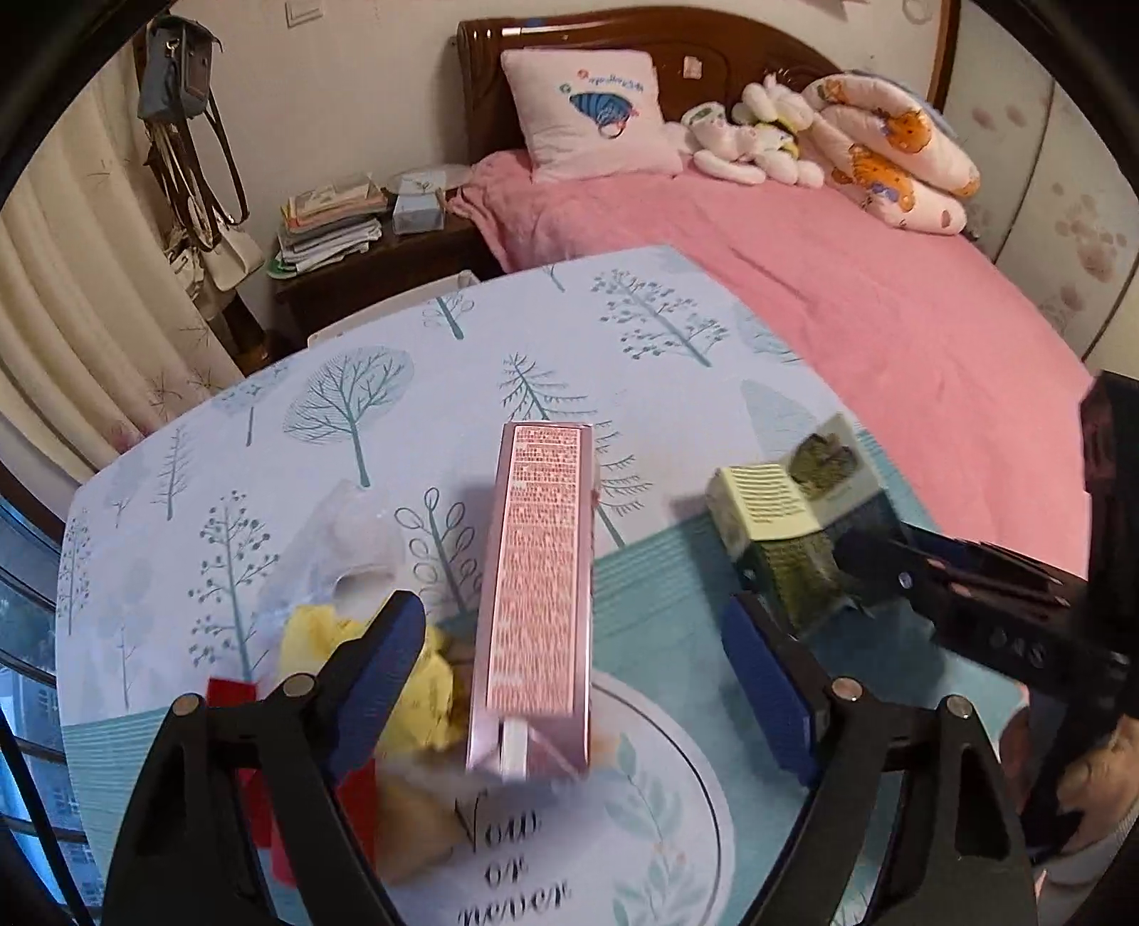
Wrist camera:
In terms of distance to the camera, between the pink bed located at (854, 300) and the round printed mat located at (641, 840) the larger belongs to the pink bed.
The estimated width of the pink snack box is 3.7 cm.
